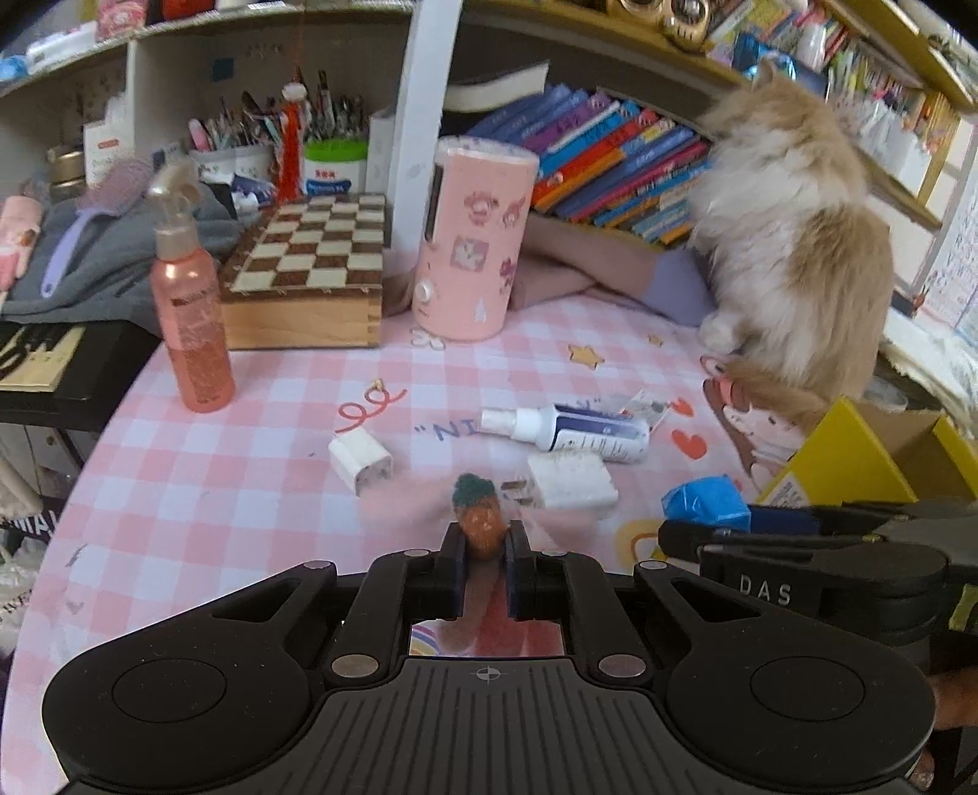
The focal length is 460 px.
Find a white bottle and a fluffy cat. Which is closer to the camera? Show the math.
White bottle: at (616, 437), depth ~ 30.1 cm
Fluffy cat: at (799, 252), depth ~ 35.8 cm
Depths: 30.1 < 35.8
Closer: white bottle
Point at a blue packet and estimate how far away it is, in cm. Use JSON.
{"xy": [708, 501], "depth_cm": 20.3}
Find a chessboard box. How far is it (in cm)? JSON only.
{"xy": [324, 299], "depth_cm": 32.3}
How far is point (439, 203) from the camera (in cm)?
31.4
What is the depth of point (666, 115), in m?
0.490
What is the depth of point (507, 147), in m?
0.329
